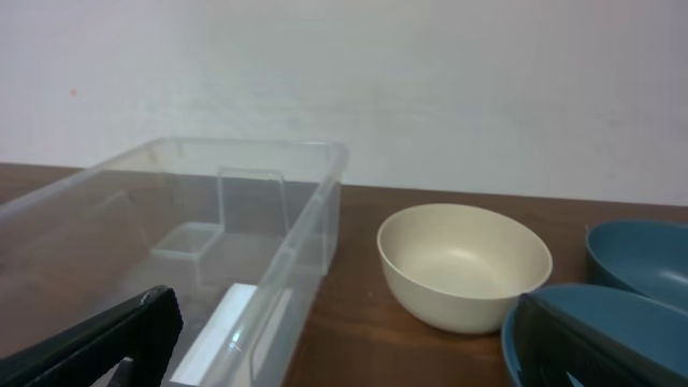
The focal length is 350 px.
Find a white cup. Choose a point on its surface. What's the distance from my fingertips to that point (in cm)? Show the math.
Where the fingertips would meet: at (340, 320), depth ≈ 9.5 cm
White cup: at (467, 258), depth ≈ 41.9 cm
Ahead = object depth - fingertip depth = 41.9 - 9.5 = 32.4 cm
Right of the fingertips ≈ 15.2 cm
Down from the fingertips ≈ 4.5 cm
Distance = sqrt(ahead^2 + right^2 + down^2) = sqrt(32.4^2 + 15.2^2 + 4.5^2) = 36.1 cm
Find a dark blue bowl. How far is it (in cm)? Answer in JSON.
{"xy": [636, 247], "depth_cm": 38.9}
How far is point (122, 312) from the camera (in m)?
0.076
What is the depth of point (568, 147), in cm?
53.8
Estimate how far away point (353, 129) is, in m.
0.598
